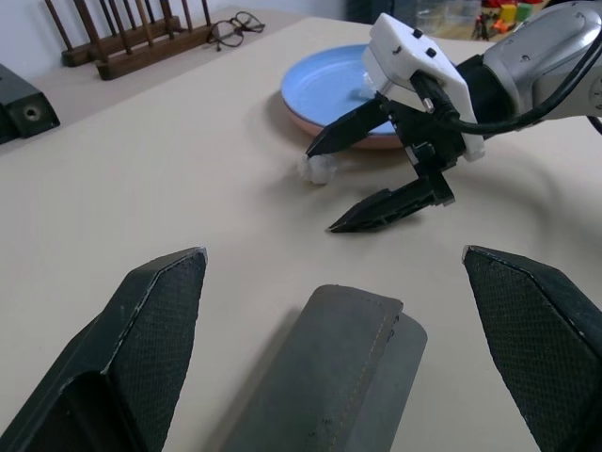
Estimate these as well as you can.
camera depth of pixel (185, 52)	0.578 m
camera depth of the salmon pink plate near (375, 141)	0.321 m
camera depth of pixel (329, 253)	0.251 m
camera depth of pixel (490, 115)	0.239 m
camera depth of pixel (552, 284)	0.071 m
